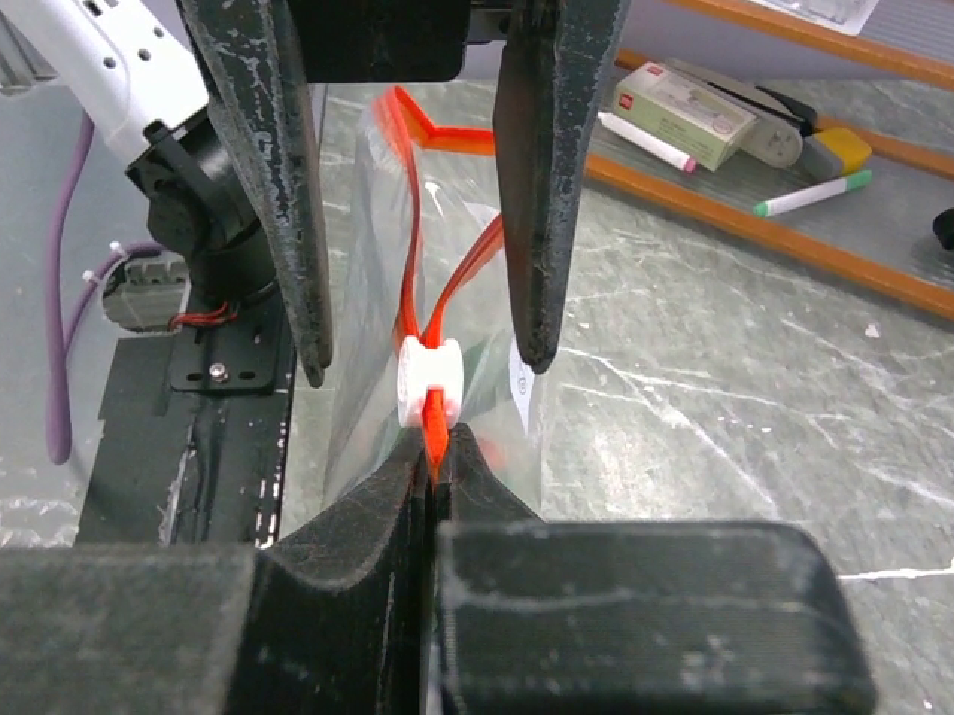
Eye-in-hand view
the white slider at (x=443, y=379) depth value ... 13.2cm
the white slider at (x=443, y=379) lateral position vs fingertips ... 0.1cm to the right
